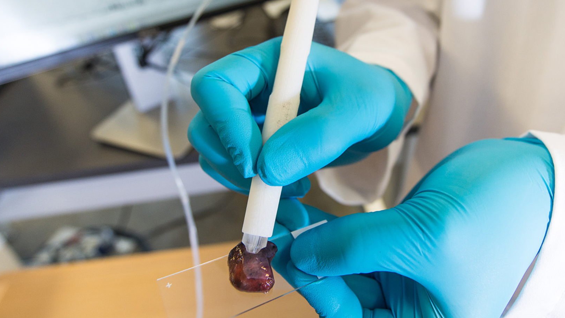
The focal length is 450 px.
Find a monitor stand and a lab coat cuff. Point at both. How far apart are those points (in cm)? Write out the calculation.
Monitor stand: at (146, 108), depth ~ 42.0 cm
Lab coat cuff: at (559, 234), depth ~ 19.2 cm
Difference in the image plane ~ 25.8 cm
Depth difference = 42.0 - 19.2 = 22.8 cm
Total distance = sqrt(difference in the image plane**2 + depth difference**2) = sqrt(25.8**2 + 22.8**2) = 34.4 cm
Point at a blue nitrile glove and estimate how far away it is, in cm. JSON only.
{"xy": [427, 257], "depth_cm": 19.2}
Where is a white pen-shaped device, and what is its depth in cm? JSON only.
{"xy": [286, 84], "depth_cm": 19.9}
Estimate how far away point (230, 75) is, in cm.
21.9
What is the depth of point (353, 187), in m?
0.320
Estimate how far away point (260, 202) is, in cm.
19.7
